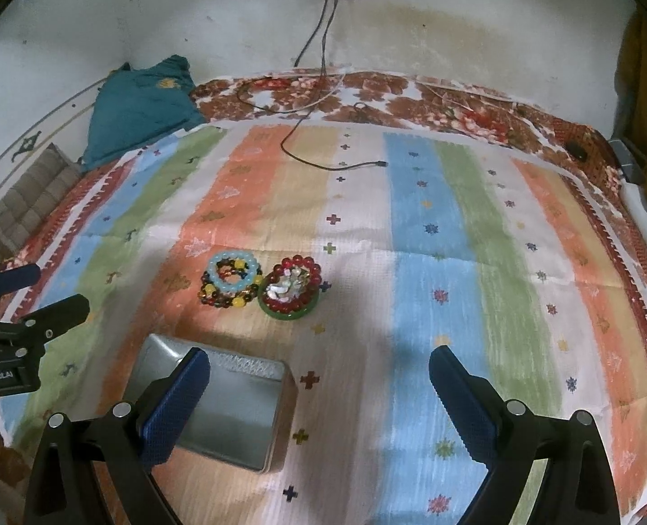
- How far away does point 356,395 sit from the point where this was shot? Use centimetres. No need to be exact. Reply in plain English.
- Approximately 24 cm.
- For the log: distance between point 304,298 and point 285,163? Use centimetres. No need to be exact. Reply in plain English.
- It comes to 30 cm.
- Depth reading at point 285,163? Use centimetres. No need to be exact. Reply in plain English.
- Maybe 50 cm.
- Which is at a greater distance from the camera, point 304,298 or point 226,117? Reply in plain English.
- Point 226,117.
